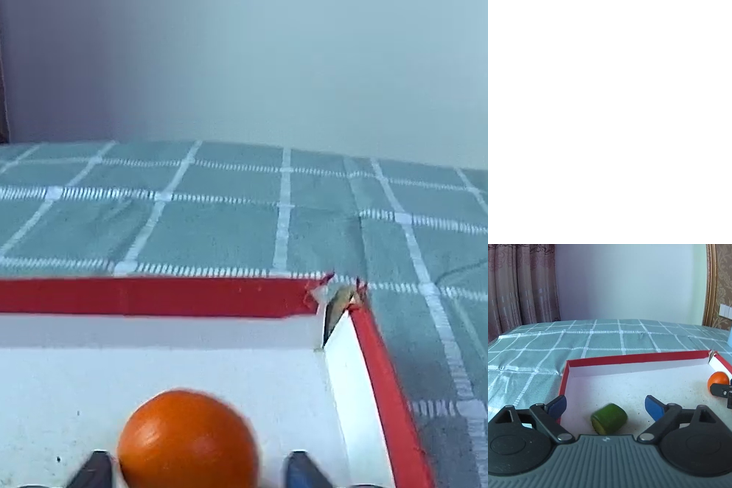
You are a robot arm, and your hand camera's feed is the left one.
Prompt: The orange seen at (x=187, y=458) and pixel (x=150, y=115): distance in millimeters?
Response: 1099 mm

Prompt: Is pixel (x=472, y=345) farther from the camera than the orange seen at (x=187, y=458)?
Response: yes

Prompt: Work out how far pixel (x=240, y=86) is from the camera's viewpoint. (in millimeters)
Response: 1065 mm

